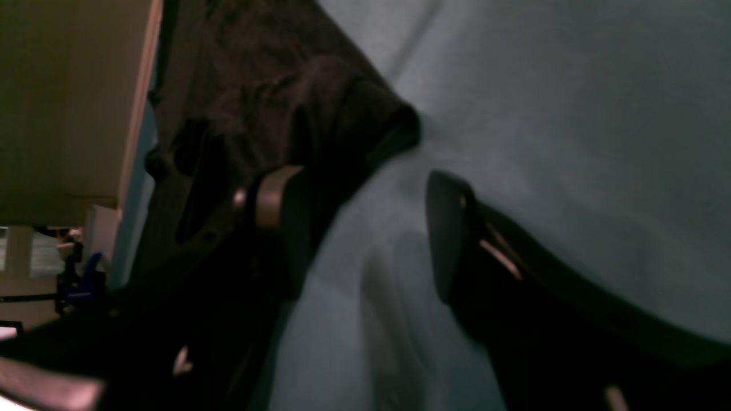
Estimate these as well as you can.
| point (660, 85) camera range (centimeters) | 8 |
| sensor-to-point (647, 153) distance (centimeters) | 8 |
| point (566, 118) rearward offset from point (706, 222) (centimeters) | 2 |
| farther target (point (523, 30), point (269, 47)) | point (269, 47) |
